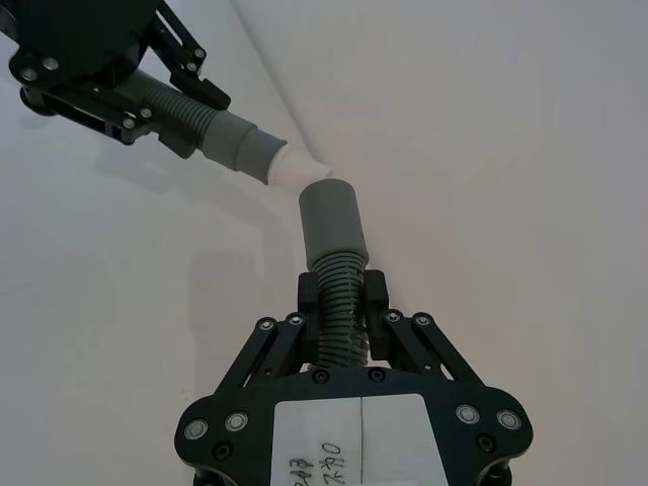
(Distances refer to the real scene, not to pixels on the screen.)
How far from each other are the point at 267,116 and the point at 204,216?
0.524 feet

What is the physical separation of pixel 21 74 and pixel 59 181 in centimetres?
13.5

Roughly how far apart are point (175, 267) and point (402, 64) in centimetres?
29.5

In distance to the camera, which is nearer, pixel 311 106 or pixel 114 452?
pixel 114 452

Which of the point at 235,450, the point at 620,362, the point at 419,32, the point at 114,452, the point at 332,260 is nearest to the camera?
the point at 235,450

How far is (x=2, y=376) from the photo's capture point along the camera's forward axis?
0.217m

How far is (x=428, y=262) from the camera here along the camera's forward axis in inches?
15.32

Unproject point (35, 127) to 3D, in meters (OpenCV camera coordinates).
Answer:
(-0.220, -0.088, 0.298)

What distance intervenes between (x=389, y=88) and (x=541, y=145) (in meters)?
0.163

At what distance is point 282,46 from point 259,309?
0.321 meters

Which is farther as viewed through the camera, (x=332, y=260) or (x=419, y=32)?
(x=419, y=32)

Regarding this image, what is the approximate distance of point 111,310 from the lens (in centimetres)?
25.9

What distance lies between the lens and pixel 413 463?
0.312 ft

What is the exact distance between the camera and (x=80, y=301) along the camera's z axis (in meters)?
0.253

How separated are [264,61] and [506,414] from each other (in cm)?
46.3

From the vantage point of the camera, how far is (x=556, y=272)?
0.315m

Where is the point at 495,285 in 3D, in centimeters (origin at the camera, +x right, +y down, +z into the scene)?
(14.9, 3.7, 34.9)

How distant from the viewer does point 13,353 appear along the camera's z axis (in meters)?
0.224

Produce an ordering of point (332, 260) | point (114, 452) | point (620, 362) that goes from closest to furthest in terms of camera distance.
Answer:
point (332, 260) → point (114, 452) → point (620, 362)

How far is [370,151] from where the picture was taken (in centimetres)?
41.6

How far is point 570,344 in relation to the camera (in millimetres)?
311

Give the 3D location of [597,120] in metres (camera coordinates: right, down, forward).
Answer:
(0.208, -0.094, 0.302)

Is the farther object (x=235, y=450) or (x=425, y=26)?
(x=425, y=26)
